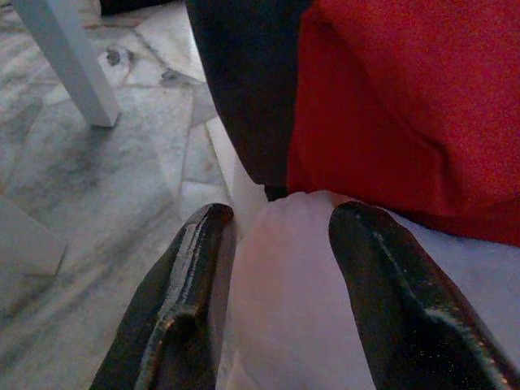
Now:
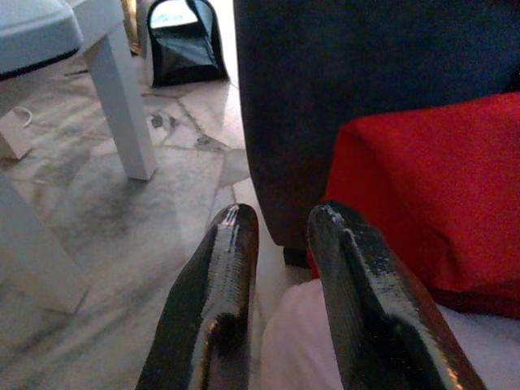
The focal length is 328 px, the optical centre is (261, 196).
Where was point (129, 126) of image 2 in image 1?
[76, 66]
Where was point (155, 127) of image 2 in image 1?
[112, 64]
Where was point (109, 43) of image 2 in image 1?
out of view
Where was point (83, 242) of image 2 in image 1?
[52, 201]
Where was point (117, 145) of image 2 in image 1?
[69, 91]
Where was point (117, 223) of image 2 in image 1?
[85, 176]
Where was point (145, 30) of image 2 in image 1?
out of view
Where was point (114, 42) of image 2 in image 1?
out of view
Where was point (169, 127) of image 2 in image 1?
[128, 63]
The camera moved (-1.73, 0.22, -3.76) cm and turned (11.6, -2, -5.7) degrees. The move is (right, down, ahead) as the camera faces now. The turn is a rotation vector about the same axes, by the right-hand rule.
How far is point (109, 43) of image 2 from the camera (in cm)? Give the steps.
Match in image 1: out of view, so can't triangulate
Depth ~ 47.7 cm
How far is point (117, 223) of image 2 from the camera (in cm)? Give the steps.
Match in image 1: (85, 176)
Lens distortion: small
Corrected for the turn = (85, 176) rotated by (-11.6, 2, 5.7) degrees = (99, 226)
Parallax in x = 99 - 117 = -18 px
Pixels from centre = 99 - 261 = -162 px
Depth = (focal length * move right - pixels from centre * move ahead) / parallax = (328 * (-1.73) - (-162) * (-3.76)) / (-18) = (-567.44 - 609.12) / (-18) = -1176.56 / (-18) = 65.4 cm
